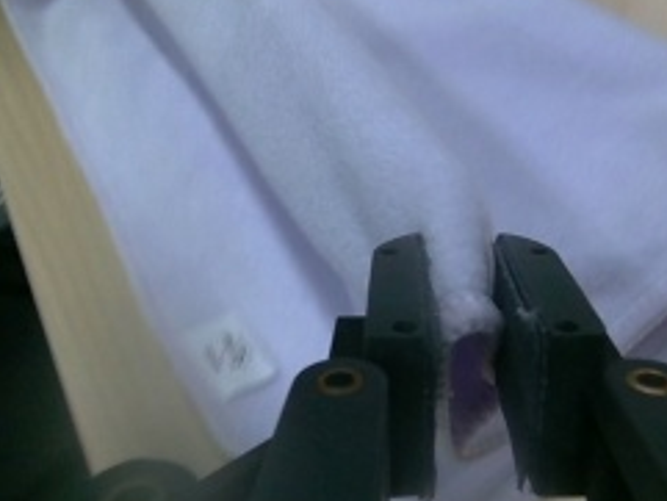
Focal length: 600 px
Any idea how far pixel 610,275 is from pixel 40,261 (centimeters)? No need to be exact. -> 21 cm
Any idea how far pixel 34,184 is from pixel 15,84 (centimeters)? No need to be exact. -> 8 cm
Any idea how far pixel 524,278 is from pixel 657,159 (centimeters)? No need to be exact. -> 11 cm
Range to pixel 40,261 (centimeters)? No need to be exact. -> 24 cm
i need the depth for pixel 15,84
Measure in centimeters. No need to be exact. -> 33 cm
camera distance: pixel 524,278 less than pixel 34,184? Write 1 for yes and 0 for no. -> 1
